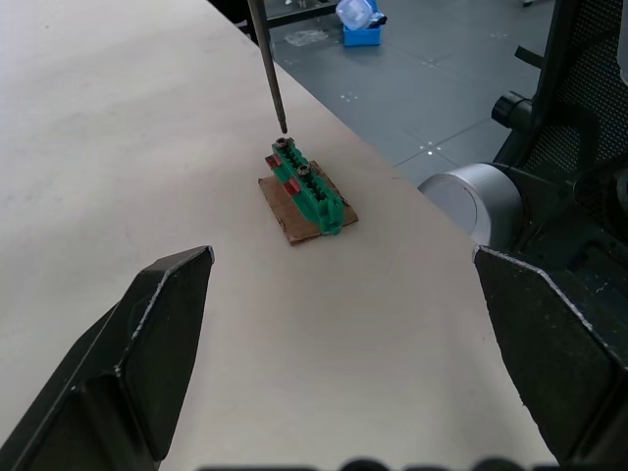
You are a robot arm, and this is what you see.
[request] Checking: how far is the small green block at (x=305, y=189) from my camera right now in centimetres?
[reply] Roughly 15.0 cm
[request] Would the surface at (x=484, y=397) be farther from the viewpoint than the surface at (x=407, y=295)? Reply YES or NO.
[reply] NO
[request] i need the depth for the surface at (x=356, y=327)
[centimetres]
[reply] Roughly 12.6 cm
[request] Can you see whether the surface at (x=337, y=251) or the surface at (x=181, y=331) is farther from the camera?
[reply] The surface at (x=337, y=251)
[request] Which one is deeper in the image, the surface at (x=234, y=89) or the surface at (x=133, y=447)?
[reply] The surface at (x=234, y=89)
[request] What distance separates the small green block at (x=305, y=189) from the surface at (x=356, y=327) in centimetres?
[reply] Roughly 5.6 cm
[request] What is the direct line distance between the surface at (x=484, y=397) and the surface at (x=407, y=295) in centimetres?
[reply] Roughly 3.8 cm
